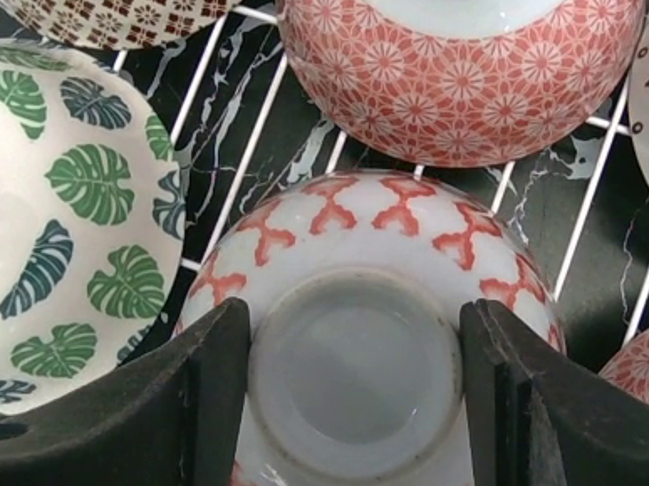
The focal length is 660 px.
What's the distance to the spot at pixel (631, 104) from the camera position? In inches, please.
7.6 in
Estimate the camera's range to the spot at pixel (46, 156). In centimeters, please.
17.9 cm
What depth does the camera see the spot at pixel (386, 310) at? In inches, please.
5.8 in
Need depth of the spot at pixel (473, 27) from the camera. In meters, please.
0.160 m
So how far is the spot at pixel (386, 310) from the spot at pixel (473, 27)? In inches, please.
2.9 in
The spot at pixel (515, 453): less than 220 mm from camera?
yes
